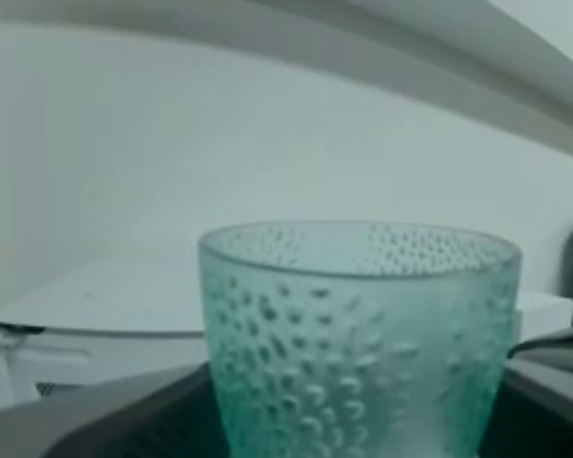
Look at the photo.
Input: Estimate the distance from the camera to the spot at pixel (107, 214). I need it in centimeters.
Output: 41.4
Input: Roughly how far is the spot at pixel (524, 59) from the spot at pixel (392, 206) in the actual scene in centimeters?
Output: 47.6
Input: In terms of distance from the camera, by what margin does the spot at pixel (390, 197) exceed the spot at pixel (70, 156) in centimeters?
Output: 13.5
Input: Range to the spot at pixel (297, 31) in centimeters?
Output: 47.5
Input: By what amount is the spot at pixel (392, 206) deeper than the cup at (353, 385) in centimeters?
Output: 48.7
Input: So how far away from us is the spot at pixel (524, 59) in this picture in centimeters?
Output: 53.9
Input: The spot at pixel (539, 201) is how far from the camera in centimeters?
Output: 66.6
